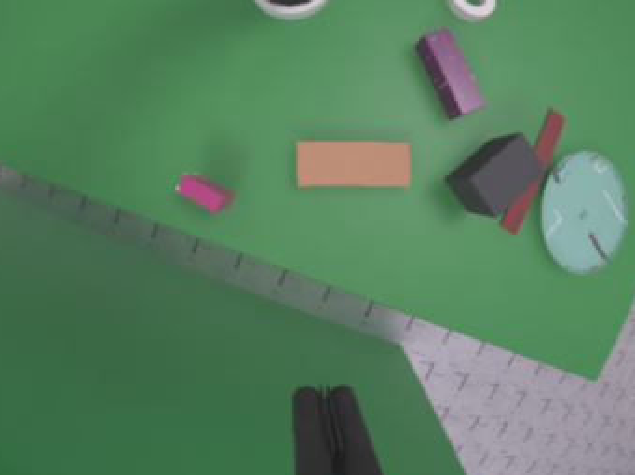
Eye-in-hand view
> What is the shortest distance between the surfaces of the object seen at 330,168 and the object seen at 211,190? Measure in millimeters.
66
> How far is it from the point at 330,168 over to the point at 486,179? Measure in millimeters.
152
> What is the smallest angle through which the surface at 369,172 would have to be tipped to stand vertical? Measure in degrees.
90
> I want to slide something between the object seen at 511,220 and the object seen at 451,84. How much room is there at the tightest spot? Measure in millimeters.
88
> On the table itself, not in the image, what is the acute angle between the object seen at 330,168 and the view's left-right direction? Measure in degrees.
0
